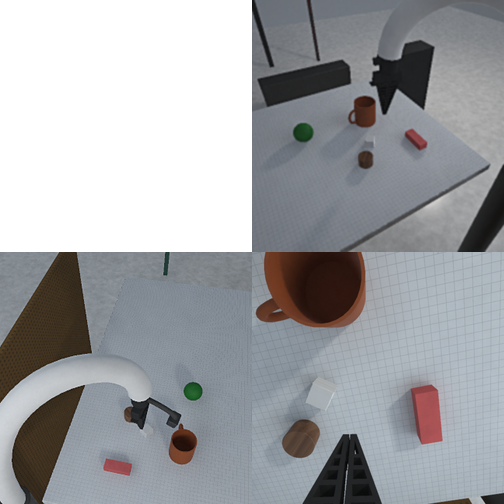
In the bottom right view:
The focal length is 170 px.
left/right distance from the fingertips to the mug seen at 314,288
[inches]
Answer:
left: 1.9
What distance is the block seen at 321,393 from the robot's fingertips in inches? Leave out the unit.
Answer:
3.9
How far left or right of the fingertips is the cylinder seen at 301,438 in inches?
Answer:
left: 3.0
